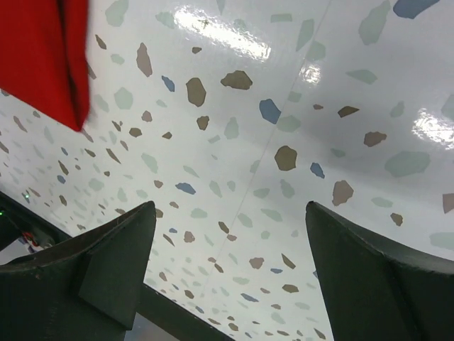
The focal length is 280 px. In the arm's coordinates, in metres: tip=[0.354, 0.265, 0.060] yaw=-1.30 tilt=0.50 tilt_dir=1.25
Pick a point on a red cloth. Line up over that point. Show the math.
Red cloth: at (43, 35)
Going straight down, the gripper lands at: (262, 162)
Gap right in the image ≈ -0.159 m
Gap up in the image ≈ 0.071 m
Image right, in the arm's axes = (cos(yaw), sin(yaw)) = (cos(-1.30), sin(-1.30)) = (0.267, -0.964)
Image up, in the arm's axes = (-sin(yaw), cos(yaw)) = (0.964, 0.267)
Move = gap right × image right + gap up × image up = -0.159 × (0.267, -0.964) + 0.071 × (0.964, 0.267) = (0.026, 0.172) m
Target = tip + move = (0.354, 0.265) + (0.026, 0.172) = (0.380, 0.437) m
Length of the move = √(0.026² + 0.172²) = 0.174 m
Lined up before moving (within 0.02 m)? 0.174 ≥ 0.02, so no
